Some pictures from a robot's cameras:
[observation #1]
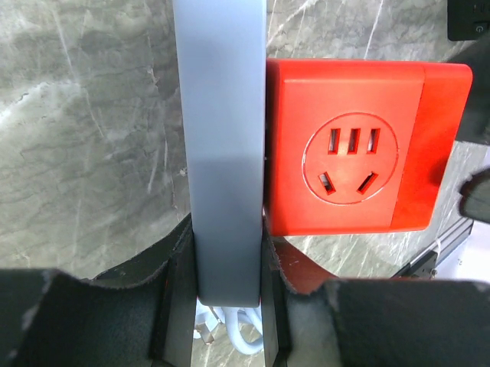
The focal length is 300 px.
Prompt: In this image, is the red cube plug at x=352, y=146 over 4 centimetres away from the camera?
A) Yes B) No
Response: A

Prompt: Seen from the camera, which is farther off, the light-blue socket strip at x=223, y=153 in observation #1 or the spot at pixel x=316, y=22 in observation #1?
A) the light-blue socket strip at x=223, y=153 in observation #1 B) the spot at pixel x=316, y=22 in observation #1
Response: B

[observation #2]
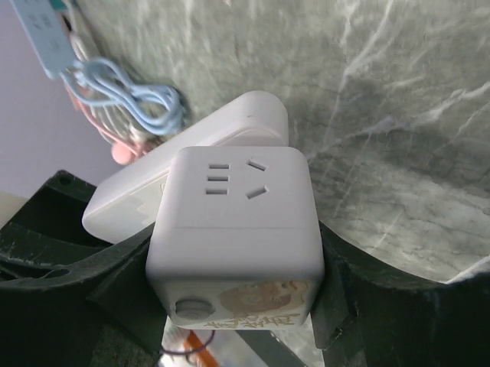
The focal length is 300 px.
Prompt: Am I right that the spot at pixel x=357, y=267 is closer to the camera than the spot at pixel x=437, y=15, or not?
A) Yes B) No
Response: A

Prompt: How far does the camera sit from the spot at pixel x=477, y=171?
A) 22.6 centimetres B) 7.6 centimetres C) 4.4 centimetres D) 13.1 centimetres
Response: D

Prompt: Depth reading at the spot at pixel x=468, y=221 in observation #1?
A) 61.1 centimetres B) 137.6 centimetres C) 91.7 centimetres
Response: A

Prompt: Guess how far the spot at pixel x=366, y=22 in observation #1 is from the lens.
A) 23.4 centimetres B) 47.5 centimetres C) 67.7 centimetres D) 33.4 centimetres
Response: A

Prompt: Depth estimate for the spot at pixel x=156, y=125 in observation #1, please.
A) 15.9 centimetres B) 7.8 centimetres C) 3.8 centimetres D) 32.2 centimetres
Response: A

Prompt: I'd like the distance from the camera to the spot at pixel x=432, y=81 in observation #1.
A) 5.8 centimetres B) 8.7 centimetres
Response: B

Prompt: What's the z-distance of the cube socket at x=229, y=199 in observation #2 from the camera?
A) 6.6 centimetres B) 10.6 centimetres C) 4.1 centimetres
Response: B

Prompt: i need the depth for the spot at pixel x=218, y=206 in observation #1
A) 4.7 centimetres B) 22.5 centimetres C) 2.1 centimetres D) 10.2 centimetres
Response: D

